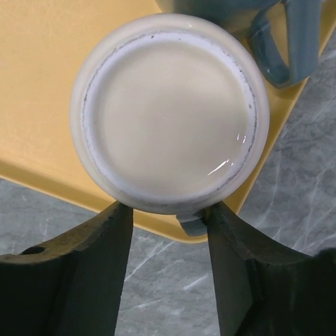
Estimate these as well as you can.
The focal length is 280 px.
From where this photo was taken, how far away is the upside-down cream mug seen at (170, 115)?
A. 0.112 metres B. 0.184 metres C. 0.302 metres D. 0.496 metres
A.

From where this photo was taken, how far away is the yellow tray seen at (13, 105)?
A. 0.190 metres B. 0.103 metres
A.

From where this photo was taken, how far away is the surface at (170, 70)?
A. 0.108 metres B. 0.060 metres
A.

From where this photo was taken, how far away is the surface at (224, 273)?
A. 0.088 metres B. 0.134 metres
A.

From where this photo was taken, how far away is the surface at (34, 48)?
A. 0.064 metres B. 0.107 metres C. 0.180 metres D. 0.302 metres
C.

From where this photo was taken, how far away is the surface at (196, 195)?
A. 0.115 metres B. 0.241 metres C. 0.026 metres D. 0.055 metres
A.

